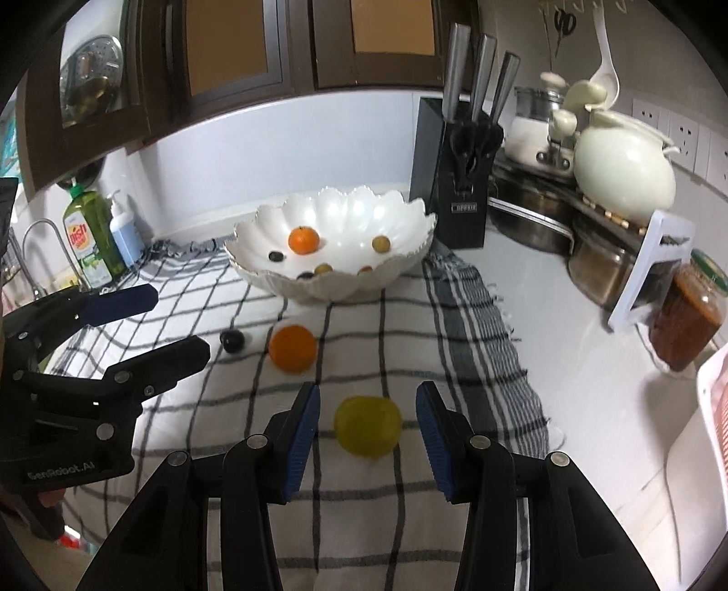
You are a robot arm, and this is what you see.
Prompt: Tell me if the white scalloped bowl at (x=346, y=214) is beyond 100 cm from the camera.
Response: No.

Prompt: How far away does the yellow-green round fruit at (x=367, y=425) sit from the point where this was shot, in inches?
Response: 6.7 in.

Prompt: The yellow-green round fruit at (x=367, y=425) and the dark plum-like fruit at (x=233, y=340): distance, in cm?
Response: 17.5 cm.

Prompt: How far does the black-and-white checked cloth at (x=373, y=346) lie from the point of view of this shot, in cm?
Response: 27.6 cm.

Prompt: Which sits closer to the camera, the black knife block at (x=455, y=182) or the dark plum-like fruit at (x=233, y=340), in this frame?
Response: The dark plum-like fruit.

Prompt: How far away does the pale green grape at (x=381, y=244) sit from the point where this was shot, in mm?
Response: 386 mm.

